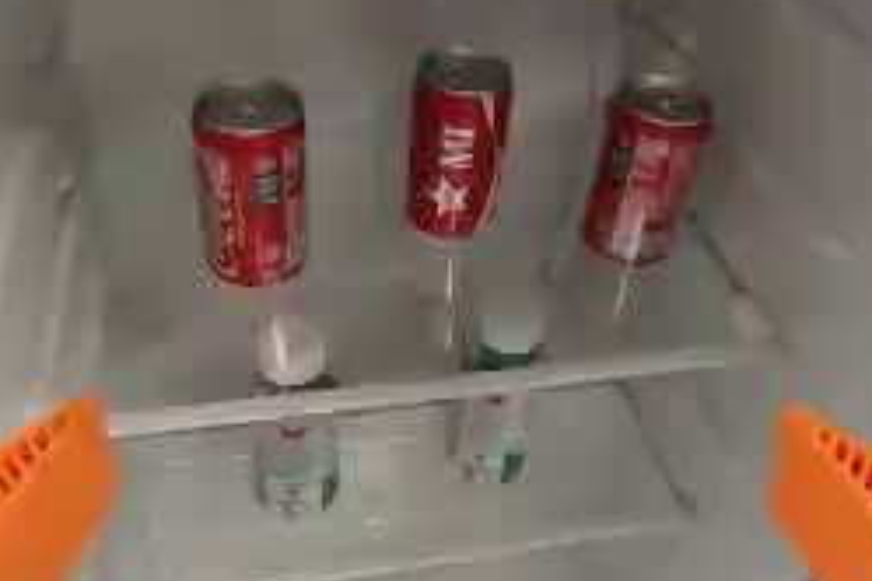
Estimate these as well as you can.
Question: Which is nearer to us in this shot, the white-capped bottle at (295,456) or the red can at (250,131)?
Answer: The red can.

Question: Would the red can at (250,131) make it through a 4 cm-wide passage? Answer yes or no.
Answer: No.

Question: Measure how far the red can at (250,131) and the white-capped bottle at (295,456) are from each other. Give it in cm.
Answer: 21.9 cm.

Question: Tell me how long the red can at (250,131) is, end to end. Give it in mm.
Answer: 111 mm.

